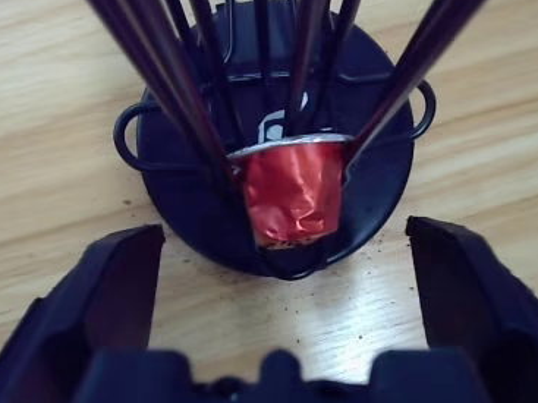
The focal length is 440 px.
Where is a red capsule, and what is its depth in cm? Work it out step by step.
Position in the image: (293, 194)
Opposite edges: (245, 202), (342, 181)
Apparent size = sqrt((342 - 245)**2 + (202 - 181)**2) = 99 px
Actual size ~ 3.1 cm
Depth = focal length * actual size / apparent size = 440 * 3.1 / 99 = 13.8 cm
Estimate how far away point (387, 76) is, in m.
0.169
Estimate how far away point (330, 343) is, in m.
0.179
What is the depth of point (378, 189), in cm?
17.3
